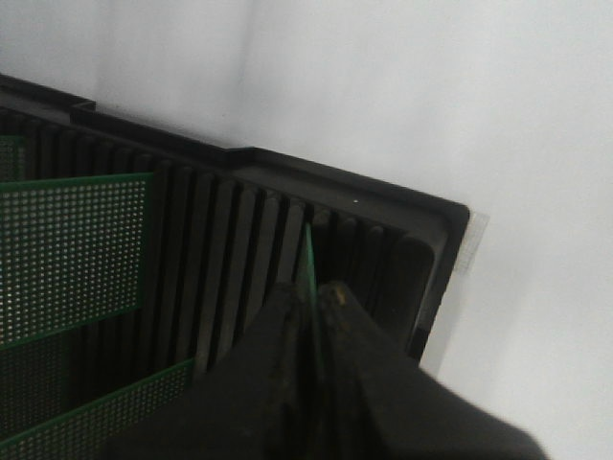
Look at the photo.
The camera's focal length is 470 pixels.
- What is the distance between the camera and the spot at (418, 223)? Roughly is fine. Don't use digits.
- fifteen centimetres
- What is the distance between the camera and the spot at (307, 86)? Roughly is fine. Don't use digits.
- eighteen centimetres
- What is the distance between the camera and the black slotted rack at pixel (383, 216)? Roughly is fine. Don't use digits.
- fifteen centimetres
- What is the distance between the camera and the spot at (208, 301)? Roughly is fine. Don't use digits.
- seventeen centimetres
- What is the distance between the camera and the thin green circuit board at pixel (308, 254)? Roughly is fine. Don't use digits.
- fourteen centimetres
